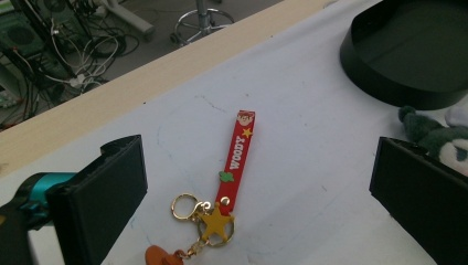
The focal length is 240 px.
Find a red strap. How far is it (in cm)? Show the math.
Pixel: (231, 175)
Edges: (221, 213), (246, 112)
Apparent size = √((246 - 221)² + (213 - 112)²) = 104 px
Real size ≈ 10.2 cm
Depth = focal length · real size / apparent size = 240 · 10.2 / 104 = 23.5 cm
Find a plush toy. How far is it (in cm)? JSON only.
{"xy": [444, 140], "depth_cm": 18.8}
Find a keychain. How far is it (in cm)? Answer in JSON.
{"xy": [210, 215], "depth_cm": 19.5}
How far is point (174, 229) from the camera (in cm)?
19.7
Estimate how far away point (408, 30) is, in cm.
34.3
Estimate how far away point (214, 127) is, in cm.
25.4
